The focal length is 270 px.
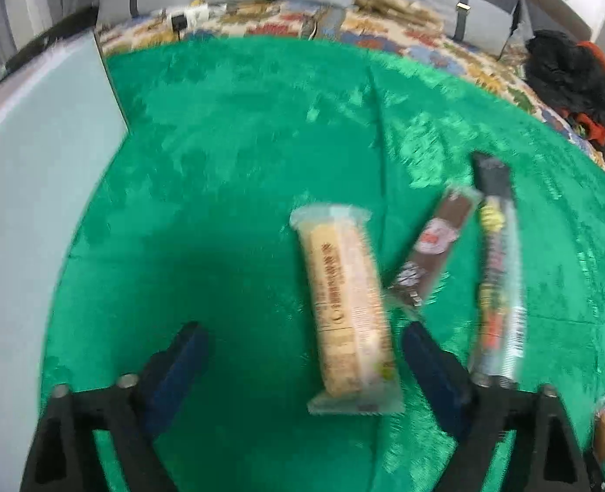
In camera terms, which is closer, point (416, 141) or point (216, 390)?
point (216, 390)

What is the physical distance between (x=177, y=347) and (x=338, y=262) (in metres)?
0.079

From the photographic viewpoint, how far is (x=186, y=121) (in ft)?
0.621

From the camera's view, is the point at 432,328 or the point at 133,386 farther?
the point at 432,328

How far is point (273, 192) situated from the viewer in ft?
0.526

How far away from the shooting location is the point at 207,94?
20.9 cm

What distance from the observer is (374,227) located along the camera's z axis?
0.154 meters

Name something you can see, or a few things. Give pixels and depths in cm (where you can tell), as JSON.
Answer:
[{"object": "long dark stick pack", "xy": [498, 274], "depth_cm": 13.5}, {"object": "brown chocolate bar", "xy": [435, 243], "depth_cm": 13.6}, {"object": "pale biscuit pack", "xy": [348, 309], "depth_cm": 11.5}, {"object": "pale board", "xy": [15, 212]}]

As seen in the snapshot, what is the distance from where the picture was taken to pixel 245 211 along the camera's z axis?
0.502 ft

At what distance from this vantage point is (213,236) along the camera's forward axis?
0.472 feet

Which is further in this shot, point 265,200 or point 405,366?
point 265,200

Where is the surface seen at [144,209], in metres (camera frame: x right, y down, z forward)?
(-0.100, -0.024, 0.149)

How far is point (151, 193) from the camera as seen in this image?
0.155 metres

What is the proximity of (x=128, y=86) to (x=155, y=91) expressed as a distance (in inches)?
2.16

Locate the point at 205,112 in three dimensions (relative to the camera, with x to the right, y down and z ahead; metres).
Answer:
(-0.082, -0.112, 0.196)

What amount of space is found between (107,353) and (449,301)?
0.629 ft

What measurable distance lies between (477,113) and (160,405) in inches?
14.68

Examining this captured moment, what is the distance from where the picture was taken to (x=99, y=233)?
13.8 centimetres
